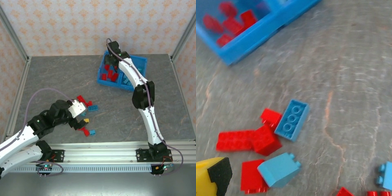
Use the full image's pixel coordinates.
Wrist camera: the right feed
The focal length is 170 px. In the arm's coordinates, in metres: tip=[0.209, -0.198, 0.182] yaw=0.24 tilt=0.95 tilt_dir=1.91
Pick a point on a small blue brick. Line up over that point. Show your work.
Small blue brick: pixel (387, 176)
Spot straight below the gripper: (331, 182)
Gap right in the picture ≈ 0.070 m
Gap up in the picture ≈ 0.004 m
Picture right, in the arm's axes = (cos(yaw), sin(yaw)) = (cos(0.24), sin(0.24)) = (0.971, 0.238)
Picture up, in the arm's axes = (-sin(yaw), cos(yaw)) = (-0.238, 0.971)
Move = gap right × picture right + gap up × picture up = 0.070 × (0.971, 0.238) + 0.004 × (-0.238, 0.971) = (0.067, 0.021) m
Goal = tip + move = (0.209, -0.198) + (0.067, 0.021) = (0.276, -0.177) m
Length of the move = √(0.067² + 0.021²) = 0.070 m
Lined up to begin with (within 0.02 m)? 0.070 ≥ 0.02, so no
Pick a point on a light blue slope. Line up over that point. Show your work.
Light blue slope: pixel (279, 169)
Spot straight below the gripper: (331, 182)
Gap right in the picture ≈ -0.066 m
Gap up in the picture ≈ 0.014 m
Picture right, in the arm's axes = (cos(yaw), sin(yaw)) = (cos(0.24), sin(0.24)) = (0.971, 0.238)
Picture up, in the arm's axes = (-sin(yaw), cos(yaw)) = (-0.238, 0.971)
Move = gap right × picture right + gap up × picture up = -0.066 × (0.971, 0.238) + 0.014 × (-0.238, 0.971) = (-0.067, -0.002) m
Goal = tip + move = (0.209, -0.198) + (-0.067, -0.002) = (0.142, -0.200) m
Length of the move = √((-0.067)² + (-0.002)²) = 0.067 m
Lined up to begin with (within 0.02 m)? 0.067 ≥ 0.02, so no
